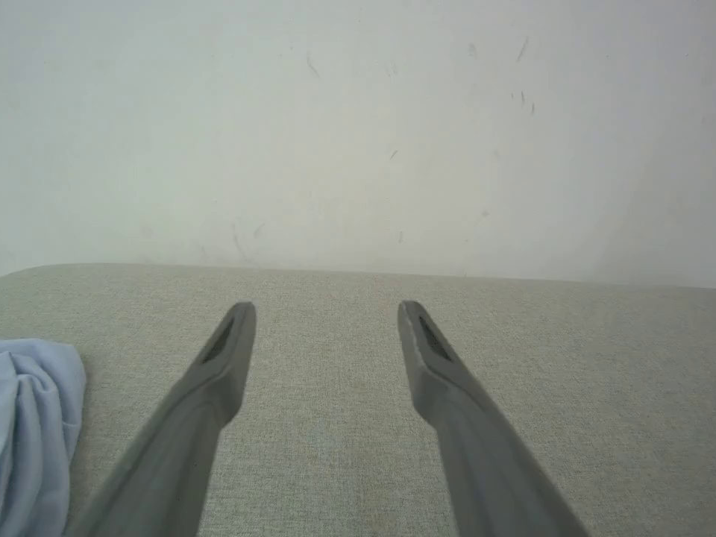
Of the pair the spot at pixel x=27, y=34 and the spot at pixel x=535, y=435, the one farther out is the spot at pixel x=27, y=34.
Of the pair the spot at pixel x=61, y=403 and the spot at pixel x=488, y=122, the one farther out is the spot at pixel x=488, y=122.
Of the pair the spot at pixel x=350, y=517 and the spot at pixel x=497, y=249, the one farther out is the spot at pixel x=497, y=249.
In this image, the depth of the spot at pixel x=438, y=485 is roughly 22 cm.
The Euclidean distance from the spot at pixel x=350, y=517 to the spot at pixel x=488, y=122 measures 49 cm.
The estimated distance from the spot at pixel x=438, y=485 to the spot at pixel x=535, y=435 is 8 cm.
